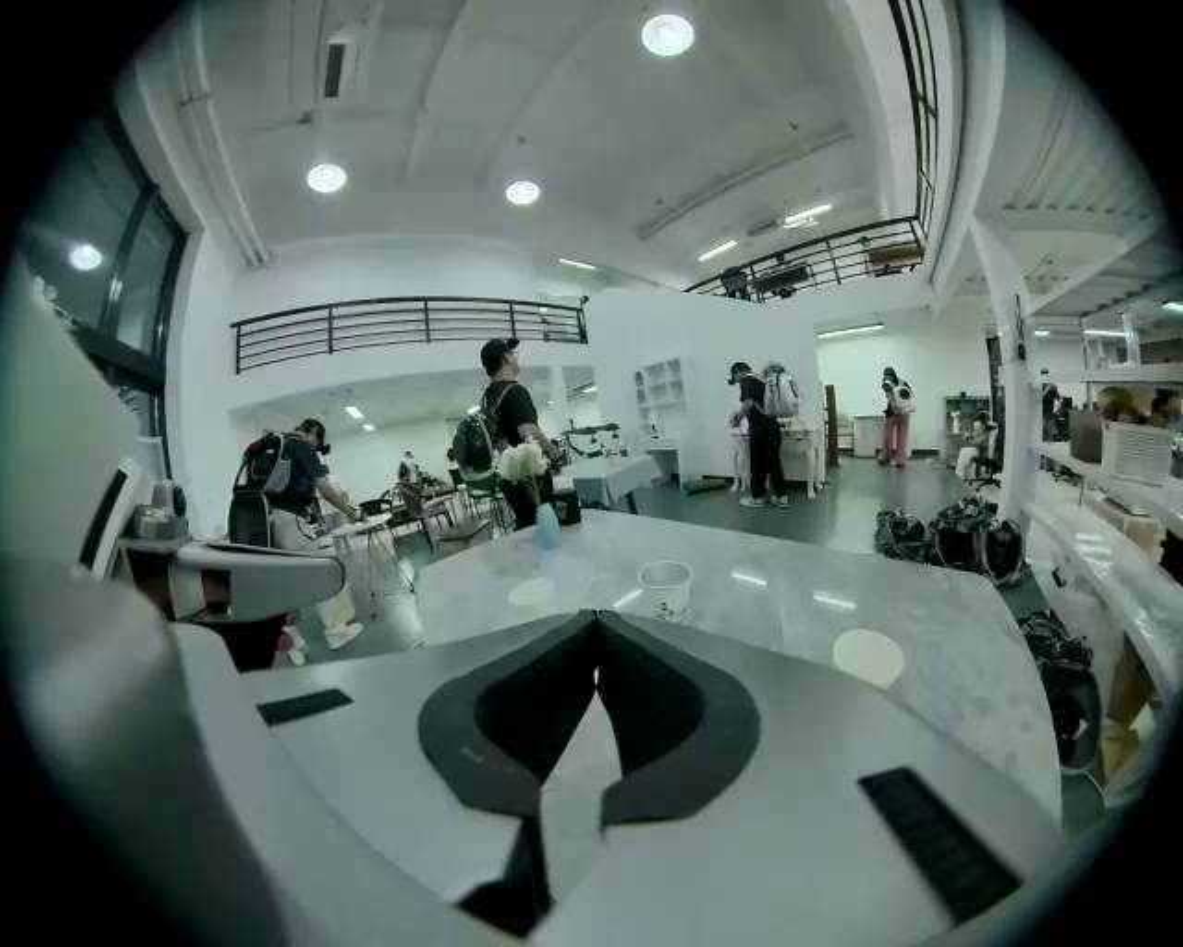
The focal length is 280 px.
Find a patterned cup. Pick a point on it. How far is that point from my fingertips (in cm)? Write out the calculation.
Where the fingertips would meet: at (580, 609), depth ~ 10.7 cm
Patterned cup: at (666, 589), depth ~ 34.6 cm
Ahead = object depth - fingertip depth = 34.6 - 10.7 = 23.9 cm
Right of the fingertips ~ 9.6 cm
Down from the fingertips ~ 9.2 cm
Total distance = sqrt(ahead**2 + right**2 + down**2) = sqrt(23.9**2 + 9.6**2 + 9.2**2) = 27.3 cm
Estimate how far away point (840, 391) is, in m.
3.77
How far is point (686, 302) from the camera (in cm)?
355.4
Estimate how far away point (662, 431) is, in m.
4.17
